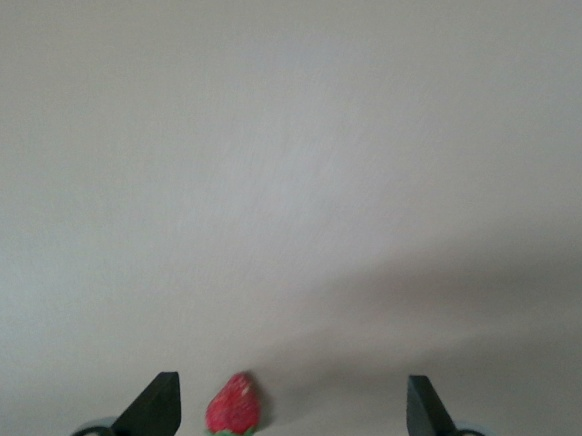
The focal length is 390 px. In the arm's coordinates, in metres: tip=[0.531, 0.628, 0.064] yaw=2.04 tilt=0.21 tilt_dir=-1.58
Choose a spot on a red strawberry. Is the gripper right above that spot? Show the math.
Red strawberry: at (232, 415)
Where the gripper would land: (323, 340)
Offset right in the image ≈ -0.052 m
Offset up in the image ≈ -0.043 m
Image right, in the arm's axes = (cos(yaw), sin(yaw)) = (cos(2.04), sin(2.04)) = (-0.452, 0.892)
Image up, in the arm's axes = (-sin(yaw), cos(yaw)) = (-0.892, -0.452)
Move = offset right * image right + offset up * image up = -0.052 * (-0.452, 0.892) + (-0.043) * (-0.892, -0.452) = (0.062, -0.027) m
New position = tip + move = (0.531, 0.628) + (0.062, -0.027) = (0.593, 0.601) m
Distance to move = sqrt(0.062^2 + (-0.027)^2) = 0.068 m
Lined up (within 0.02 m)? 0.068 >= 0.02, so no
